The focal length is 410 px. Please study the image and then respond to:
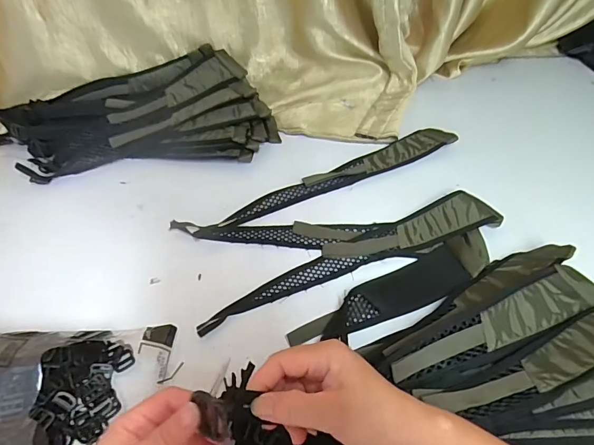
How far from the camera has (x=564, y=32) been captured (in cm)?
91.5

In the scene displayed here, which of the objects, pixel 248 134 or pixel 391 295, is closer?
pixel 391 295

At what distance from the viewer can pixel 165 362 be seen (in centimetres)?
51.4

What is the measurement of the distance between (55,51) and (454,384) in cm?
90.6

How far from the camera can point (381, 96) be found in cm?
86.9

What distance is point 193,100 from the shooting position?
82.1 centimetres

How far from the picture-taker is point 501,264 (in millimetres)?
579

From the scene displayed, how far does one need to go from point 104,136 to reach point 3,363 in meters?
0.455

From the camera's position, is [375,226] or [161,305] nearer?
[161,305]

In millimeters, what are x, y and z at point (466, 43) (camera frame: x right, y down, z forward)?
(378, -399, 905)

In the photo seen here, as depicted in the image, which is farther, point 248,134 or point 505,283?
point 248,134

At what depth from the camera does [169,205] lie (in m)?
0.707

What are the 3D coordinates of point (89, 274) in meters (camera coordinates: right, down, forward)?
(-0.326, 0.082, 0.636)

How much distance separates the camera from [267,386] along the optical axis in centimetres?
29.7

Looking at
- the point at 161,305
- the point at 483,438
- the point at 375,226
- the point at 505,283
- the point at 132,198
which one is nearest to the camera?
the point at 483,438

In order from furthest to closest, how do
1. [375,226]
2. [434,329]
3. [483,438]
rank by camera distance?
[375,226] → [434,329] → [483,438]

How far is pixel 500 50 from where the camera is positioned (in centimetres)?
85.6

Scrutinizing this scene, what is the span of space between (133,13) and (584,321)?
88.9cm

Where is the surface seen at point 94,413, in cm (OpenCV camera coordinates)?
(-24.4, 23.0, 49.0)

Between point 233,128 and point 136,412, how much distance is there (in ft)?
1.904

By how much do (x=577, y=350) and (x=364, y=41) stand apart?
0.659 metres

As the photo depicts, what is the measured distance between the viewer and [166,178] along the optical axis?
2.450 feet

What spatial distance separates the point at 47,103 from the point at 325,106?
0.570 m
